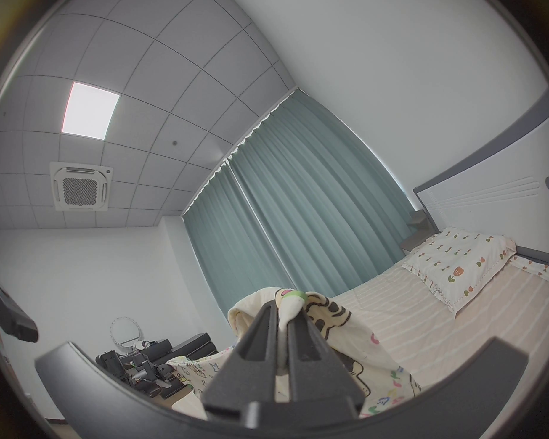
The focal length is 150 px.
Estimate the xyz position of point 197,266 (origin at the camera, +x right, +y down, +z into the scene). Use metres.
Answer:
(-1.523, 0.917, 2.743)

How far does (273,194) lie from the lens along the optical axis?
2.009 meters

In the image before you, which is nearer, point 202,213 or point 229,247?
point 229,247

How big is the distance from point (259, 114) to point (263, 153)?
64.7 cm

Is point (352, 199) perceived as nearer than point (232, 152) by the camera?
Yes

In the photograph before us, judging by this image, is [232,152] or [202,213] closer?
[232,152]

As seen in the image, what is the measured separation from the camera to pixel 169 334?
1843 millimetres

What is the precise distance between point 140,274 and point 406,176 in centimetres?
390.1

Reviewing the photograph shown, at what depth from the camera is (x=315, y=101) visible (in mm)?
1722

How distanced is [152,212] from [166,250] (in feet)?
2.610

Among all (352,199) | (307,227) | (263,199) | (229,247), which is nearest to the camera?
(352,199)

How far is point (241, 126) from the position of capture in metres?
2.076

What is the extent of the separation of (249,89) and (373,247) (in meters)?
2.406

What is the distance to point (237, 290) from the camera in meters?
2.326

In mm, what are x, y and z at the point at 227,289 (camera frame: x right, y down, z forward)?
(-803, 1193, 2425)

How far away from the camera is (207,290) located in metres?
2.590

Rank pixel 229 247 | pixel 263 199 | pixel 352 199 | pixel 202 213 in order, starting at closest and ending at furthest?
pixel 352 199
pixel 263 199
pixel 229 247
pixel 202 213

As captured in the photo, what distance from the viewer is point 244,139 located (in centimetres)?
228.8

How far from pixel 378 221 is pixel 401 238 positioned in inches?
12.30

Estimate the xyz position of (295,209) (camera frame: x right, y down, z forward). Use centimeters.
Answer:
(25.7, -12.4, 186.8)

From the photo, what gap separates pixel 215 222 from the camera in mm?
2557

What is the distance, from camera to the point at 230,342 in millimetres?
2222

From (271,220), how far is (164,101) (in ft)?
6.299
